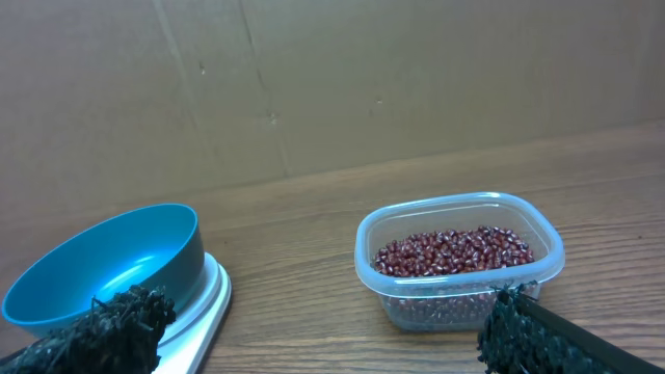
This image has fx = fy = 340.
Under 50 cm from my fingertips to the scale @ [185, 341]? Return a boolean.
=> true
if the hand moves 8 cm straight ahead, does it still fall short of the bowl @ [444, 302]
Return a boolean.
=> true
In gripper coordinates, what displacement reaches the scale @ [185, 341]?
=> left 13.3 cm, down 18.6 cm, forward 14.6 cm
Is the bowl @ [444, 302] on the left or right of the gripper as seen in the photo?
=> right
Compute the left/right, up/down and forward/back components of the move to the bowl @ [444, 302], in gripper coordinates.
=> right 8.5 cm, down 11.3 cm, forward 12.1 cm
